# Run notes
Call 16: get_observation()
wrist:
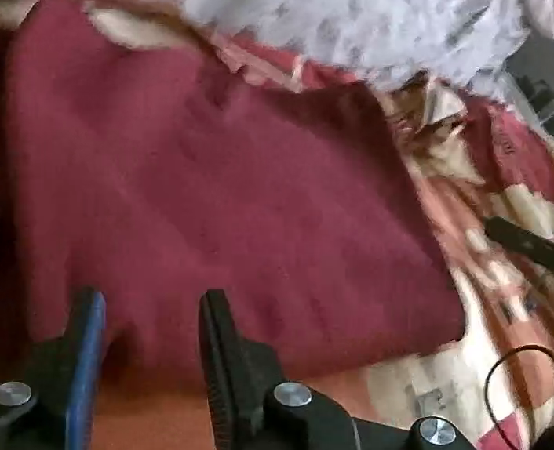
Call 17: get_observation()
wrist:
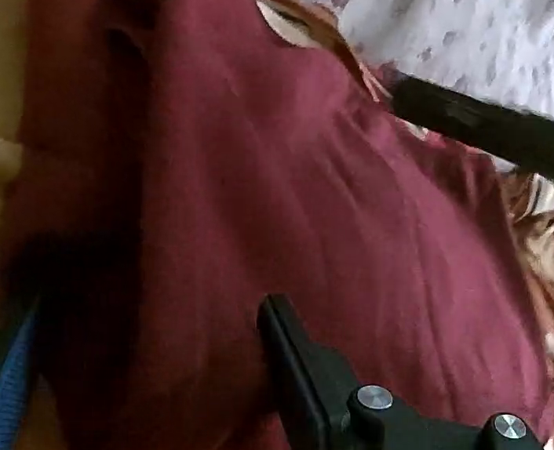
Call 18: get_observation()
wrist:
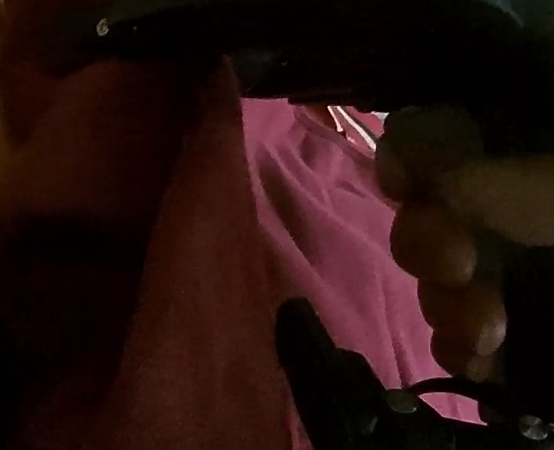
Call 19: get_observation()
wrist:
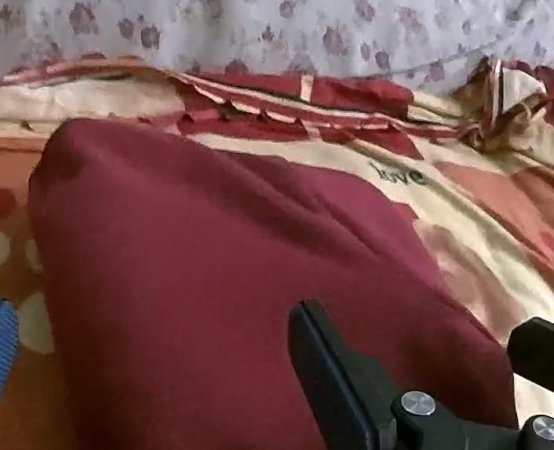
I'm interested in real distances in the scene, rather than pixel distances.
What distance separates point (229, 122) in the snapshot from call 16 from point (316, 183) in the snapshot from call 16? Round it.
3 inches.
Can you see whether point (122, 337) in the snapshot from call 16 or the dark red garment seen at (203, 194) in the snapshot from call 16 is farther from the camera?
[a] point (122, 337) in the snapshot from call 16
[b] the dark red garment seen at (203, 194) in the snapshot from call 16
b
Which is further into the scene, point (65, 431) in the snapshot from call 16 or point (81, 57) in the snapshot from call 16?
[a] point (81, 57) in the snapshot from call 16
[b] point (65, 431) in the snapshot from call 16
a
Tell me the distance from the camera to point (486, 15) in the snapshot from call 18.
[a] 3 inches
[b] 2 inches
a
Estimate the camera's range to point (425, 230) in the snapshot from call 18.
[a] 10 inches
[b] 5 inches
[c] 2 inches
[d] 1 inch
b
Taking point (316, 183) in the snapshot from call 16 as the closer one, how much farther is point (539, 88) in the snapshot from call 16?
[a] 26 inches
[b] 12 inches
a
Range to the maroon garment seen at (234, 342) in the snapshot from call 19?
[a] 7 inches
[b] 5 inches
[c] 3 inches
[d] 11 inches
a
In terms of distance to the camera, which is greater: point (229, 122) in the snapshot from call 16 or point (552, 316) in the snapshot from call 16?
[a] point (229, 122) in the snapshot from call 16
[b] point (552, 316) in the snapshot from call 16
b
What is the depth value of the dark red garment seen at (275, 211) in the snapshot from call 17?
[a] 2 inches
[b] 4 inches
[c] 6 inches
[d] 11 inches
c
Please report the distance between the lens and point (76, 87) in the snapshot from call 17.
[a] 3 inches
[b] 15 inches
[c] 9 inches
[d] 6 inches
d
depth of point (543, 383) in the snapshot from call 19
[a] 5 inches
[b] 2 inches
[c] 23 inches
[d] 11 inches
a
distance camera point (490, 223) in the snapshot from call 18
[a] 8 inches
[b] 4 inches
b
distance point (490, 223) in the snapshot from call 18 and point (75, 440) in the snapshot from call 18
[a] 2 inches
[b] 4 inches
b
